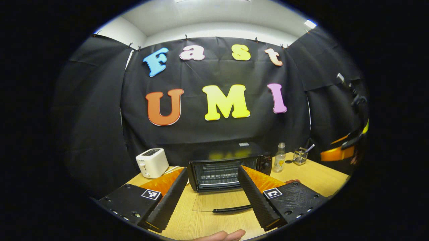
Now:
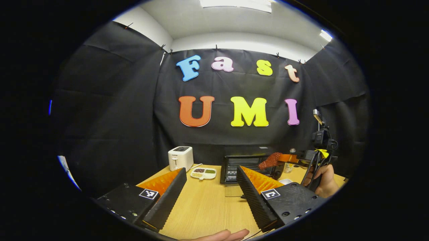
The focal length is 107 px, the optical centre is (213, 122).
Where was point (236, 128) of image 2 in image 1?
[212, 122]
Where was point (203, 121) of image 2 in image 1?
[173, 118]
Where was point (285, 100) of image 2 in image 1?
[268, 85]
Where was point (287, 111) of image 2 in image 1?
[271, 97]
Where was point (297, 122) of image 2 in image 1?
[284, 109]
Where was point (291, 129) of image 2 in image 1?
[278, 118]
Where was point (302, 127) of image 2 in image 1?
[290, 114]
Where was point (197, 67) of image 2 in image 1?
[165, 59]
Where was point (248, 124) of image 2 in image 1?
[226, 115]
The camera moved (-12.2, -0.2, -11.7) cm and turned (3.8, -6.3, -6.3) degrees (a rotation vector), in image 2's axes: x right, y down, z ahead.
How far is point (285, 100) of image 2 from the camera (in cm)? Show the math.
In image 1: (268, 85)
Lens distortion: too large to triangulate
Depth by eye: about 86.5 cm
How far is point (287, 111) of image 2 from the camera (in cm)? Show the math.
In image 1: (271, 97)
Lens distortion: too large to triangulate
Depth by eye: about 85.2 cm
